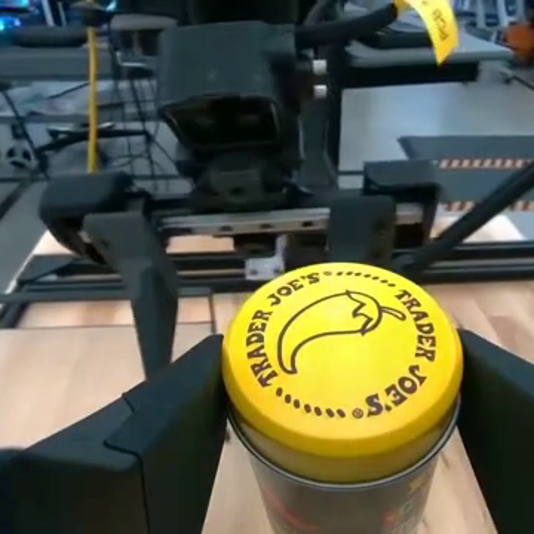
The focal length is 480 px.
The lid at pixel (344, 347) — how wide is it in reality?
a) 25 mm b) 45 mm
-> b)
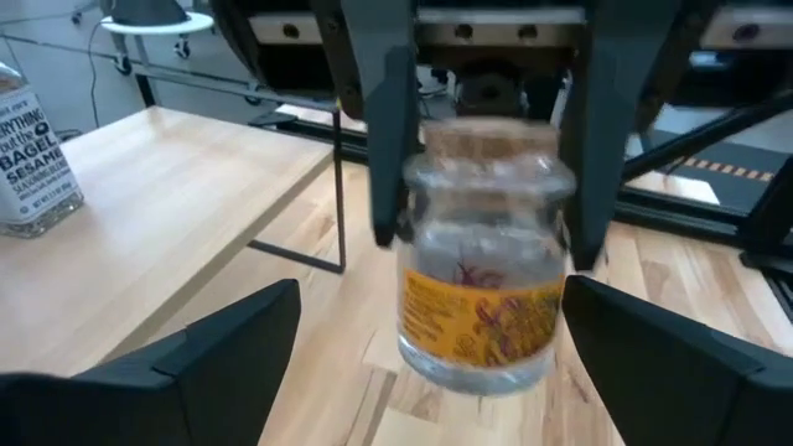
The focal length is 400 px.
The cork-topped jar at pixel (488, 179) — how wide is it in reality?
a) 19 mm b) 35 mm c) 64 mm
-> b)
